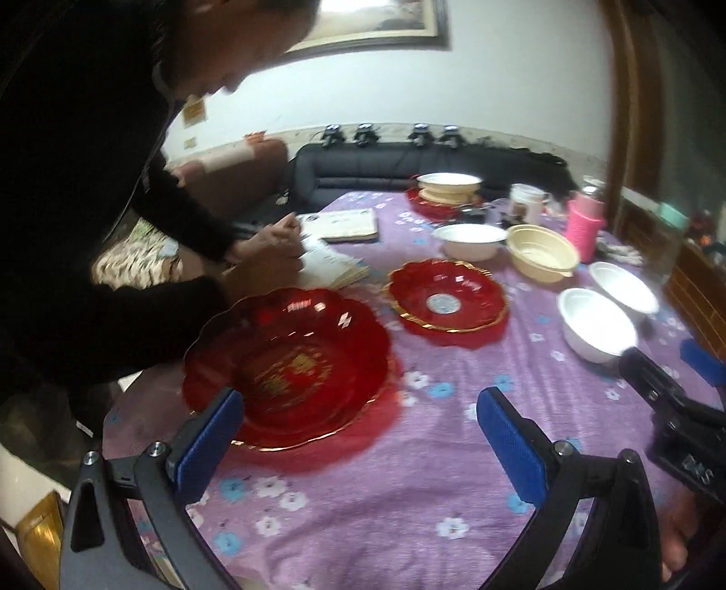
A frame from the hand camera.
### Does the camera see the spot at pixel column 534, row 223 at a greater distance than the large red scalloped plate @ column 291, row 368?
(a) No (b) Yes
b

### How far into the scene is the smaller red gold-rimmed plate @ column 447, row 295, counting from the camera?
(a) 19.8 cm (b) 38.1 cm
b

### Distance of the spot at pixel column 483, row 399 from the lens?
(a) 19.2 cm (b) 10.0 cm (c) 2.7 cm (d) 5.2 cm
b

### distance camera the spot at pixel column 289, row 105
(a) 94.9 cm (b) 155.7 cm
b

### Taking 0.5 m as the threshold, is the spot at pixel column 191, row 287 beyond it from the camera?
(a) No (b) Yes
a

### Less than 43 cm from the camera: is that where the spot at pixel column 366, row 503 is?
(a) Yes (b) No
a

